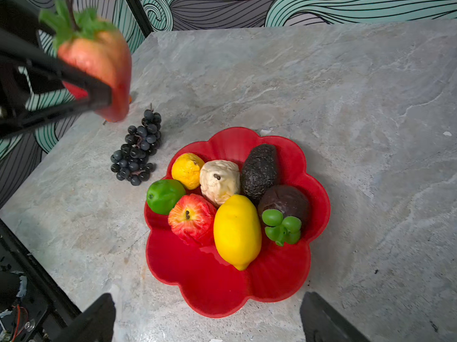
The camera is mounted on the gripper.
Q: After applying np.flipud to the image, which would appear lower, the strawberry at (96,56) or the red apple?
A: The strawberry
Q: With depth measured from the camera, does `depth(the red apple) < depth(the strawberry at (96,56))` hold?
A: No
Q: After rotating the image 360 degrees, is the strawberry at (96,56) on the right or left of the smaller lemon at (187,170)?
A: Left
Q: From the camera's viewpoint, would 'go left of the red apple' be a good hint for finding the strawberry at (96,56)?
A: Yes
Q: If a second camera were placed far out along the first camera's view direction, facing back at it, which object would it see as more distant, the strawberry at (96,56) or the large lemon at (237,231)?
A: The strawberry
